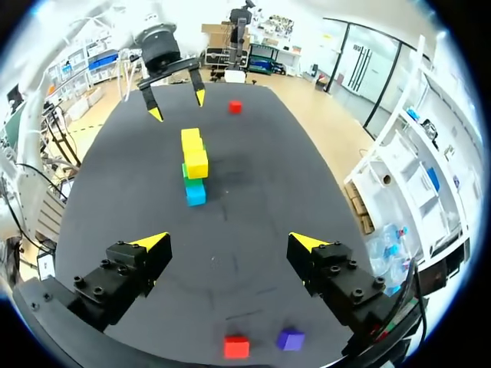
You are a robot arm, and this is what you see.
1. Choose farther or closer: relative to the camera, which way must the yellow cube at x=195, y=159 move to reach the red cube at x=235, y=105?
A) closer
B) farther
B
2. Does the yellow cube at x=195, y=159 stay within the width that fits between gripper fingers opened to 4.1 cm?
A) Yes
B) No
A
